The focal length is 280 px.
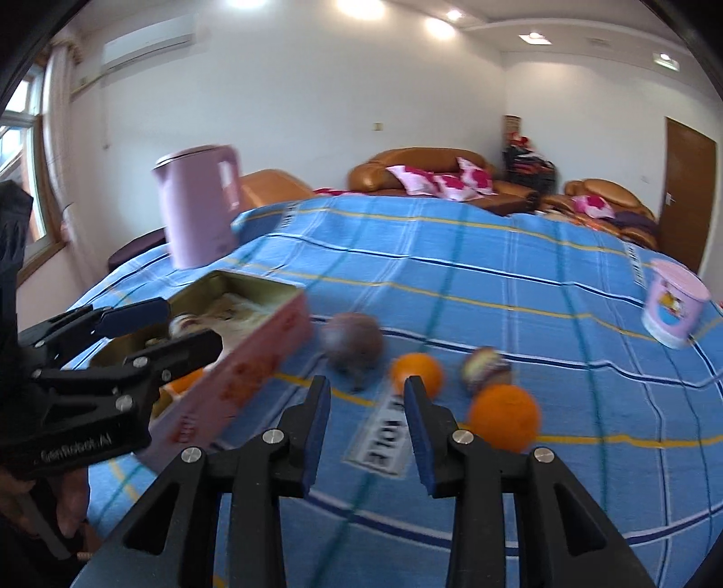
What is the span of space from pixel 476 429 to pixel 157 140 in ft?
8.15

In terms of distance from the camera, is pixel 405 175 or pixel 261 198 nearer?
pixel 261 198

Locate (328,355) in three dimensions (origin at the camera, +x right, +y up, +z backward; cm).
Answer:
(-2.7, -3.2, -20.3)

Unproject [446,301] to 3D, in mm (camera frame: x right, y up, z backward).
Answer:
(88, 11, -290)

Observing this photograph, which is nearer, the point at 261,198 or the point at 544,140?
the point at 261,198

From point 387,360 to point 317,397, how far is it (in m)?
0.13

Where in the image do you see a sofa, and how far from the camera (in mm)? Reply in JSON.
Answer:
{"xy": [422, 157], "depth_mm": 2484}

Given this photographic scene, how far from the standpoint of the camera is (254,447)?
70 millimetres

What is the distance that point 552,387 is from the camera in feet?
0.58

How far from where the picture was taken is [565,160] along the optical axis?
2.70m

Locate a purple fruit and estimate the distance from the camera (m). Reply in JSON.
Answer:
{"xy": [355, 340], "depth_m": 0.195}

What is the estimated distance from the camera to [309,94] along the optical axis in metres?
1.86

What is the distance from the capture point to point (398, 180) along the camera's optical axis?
2.22m

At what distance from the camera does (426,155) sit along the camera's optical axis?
2.51 m

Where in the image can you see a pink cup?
[674,303]

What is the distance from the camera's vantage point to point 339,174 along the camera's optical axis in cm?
241.2

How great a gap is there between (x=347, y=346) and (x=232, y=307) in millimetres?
182

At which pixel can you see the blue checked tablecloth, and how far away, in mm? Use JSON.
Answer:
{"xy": [497, 281], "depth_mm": 320}

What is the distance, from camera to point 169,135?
141.7cm

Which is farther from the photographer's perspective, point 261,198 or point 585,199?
point 585,199

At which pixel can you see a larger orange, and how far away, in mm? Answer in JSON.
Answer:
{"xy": [504, 417], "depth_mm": 135}

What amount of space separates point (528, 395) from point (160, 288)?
1.654ft
